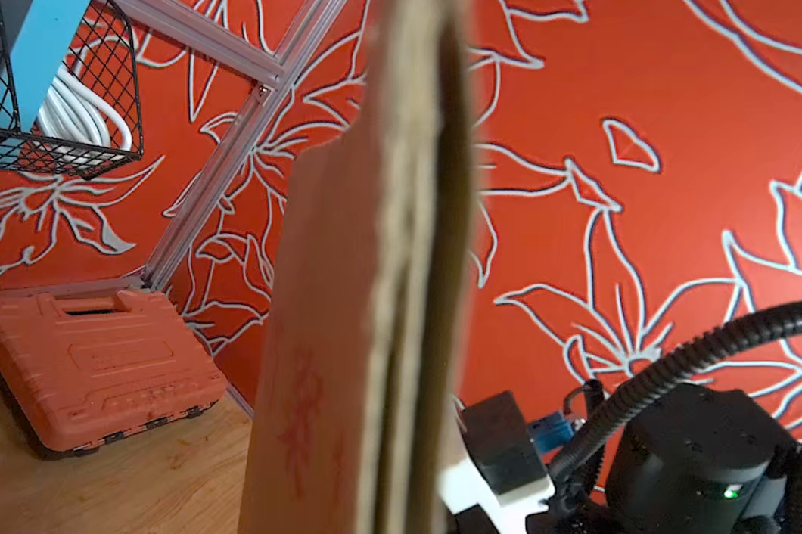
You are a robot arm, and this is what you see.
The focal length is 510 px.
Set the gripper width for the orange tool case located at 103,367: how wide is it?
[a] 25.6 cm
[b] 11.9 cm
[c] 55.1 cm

a

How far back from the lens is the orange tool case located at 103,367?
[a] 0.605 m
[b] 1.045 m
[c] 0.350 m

a

